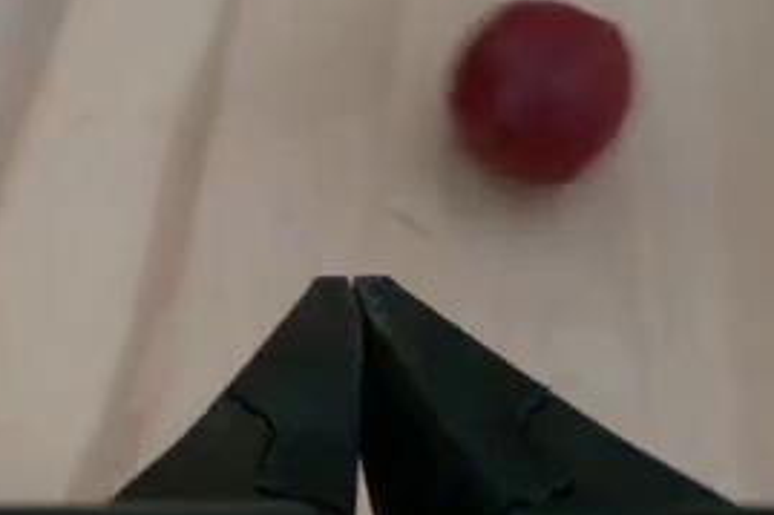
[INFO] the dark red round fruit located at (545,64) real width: 4 cm
